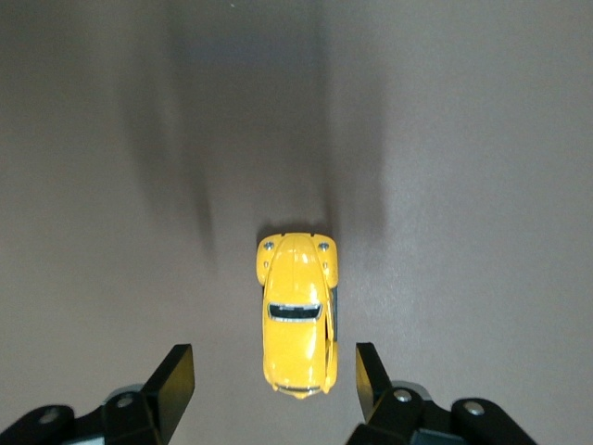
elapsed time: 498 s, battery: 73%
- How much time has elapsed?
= 498 seconds have elapsed.
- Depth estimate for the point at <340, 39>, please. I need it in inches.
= 7.3
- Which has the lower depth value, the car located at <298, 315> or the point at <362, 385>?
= point at <362, 385>
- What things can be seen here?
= A yellow toy car, two black gripper fingers and a grey surface.
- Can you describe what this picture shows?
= A small yellow toy car sits on a plain grey surface, with two black gripper fingers reaching in from the bottom corners.
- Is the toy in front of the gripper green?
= No, it's yellow.
